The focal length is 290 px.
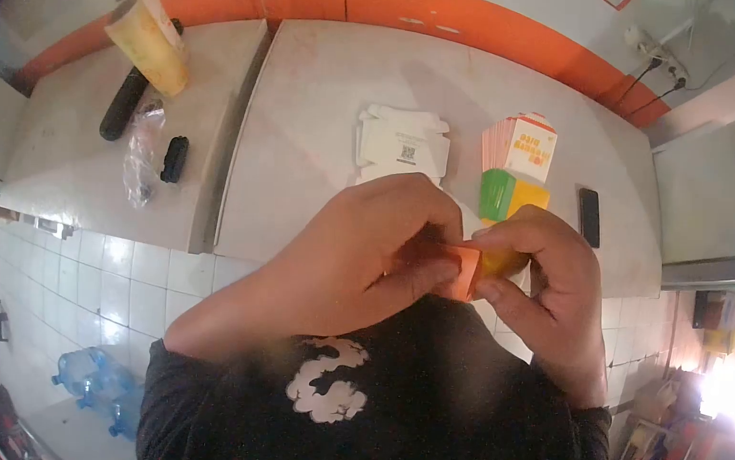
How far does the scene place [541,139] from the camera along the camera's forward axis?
50.2 centimetres

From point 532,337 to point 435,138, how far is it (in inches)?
20.86

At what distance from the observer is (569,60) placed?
2.285ft

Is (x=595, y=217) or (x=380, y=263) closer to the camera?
(x=380, y=263)

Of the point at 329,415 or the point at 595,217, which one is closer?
the point at 329,415

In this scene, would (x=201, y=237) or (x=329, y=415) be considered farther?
(x=201, y=237)

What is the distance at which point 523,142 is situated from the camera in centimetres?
50.7

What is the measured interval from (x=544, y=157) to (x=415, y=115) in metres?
0.301

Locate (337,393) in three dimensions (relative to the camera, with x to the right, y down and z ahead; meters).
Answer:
(-0.023, 0.118, 0.188)

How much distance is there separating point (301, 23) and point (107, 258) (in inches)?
71.58

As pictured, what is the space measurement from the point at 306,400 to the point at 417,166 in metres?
0.516

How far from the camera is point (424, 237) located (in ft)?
0.551

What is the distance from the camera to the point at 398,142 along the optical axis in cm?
61.3

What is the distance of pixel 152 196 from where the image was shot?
543 mm

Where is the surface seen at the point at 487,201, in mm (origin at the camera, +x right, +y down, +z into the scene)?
(251, -61, 576)

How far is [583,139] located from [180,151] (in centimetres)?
109.9

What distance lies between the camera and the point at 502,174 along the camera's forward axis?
53.6 cm

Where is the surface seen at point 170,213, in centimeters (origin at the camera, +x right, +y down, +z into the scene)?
(-45.6, -4.2, 56.4)

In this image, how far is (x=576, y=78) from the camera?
700 millimetres

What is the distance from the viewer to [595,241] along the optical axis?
0.650m

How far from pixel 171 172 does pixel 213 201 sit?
0.130 m
